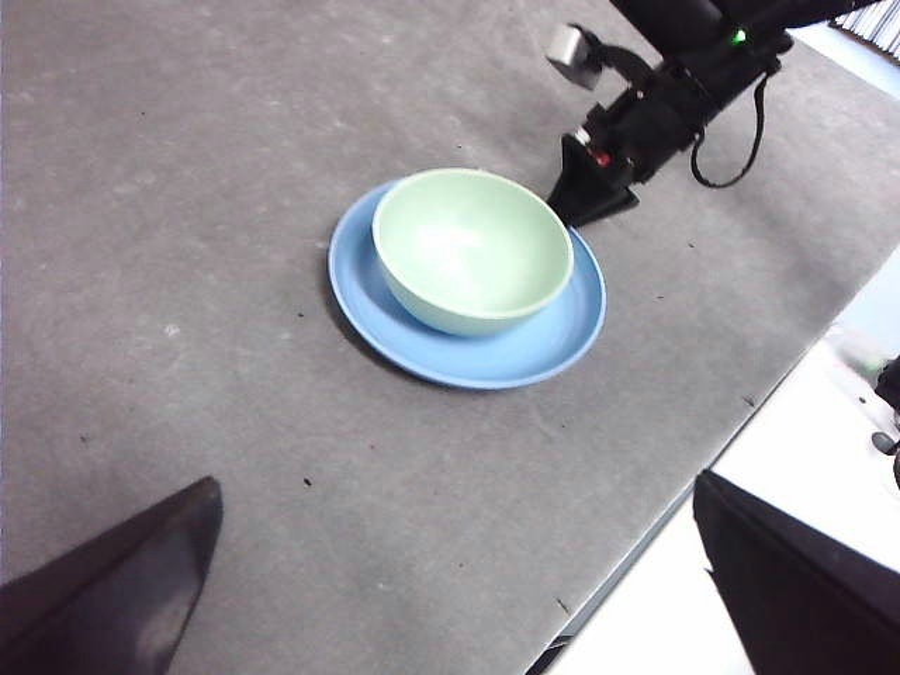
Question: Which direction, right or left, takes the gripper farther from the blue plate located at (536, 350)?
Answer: left

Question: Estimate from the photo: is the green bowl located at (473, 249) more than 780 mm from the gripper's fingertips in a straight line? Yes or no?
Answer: No.

